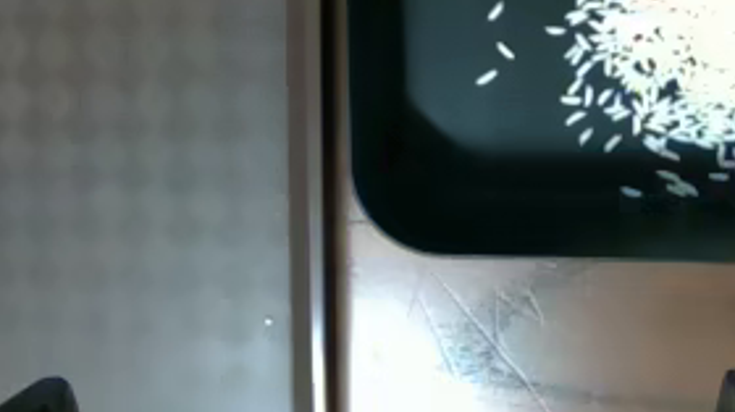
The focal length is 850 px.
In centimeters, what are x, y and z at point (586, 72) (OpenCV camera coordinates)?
(6.7, -4.1, 25.5)

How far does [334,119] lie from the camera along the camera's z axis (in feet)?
0.896

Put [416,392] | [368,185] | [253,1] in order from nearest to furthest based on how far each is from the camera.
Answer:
[368,185], [253,1], [416,392]

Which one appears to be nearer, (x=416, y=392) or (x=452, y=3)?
(x=452, y=3)

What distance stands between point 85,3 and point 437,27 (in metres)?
0.119

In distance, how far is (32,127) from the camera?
0.972 ft

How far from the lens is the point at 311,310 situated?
0.288 meters

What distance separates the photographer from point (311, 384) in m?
0.292

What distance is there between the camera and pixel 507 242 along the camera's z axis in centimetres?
24.8

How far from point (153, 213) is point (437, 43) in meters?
0.113

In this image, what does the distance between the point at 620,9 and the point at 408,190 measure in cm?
8.5

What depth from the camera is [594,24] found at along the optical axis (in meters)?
0.252

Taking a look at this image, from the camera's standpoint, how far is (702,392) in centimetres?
27.3

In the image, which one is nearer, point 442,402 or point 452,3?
point 452,3

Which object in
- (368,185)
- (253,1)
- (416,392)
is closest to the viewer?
(368,185)

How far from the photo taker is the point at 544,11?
25.4 centimetres

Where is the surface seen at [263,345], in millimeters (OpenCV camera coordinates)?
(-35, 47, 296)

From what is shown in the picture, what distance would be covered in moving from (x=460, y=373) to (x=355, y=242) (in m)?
0.056

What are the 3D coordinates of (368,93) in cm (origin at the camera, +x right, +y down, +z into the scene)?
(0.0, -3.5, 26.2)

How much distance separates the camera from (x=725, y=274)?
0.263m

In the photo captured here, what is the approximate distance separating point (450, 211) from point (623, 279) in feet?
0.193

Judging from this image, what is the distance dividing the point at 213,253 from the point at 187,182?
26mm

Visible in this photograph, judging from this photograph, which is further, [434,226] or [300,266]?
[300,266]
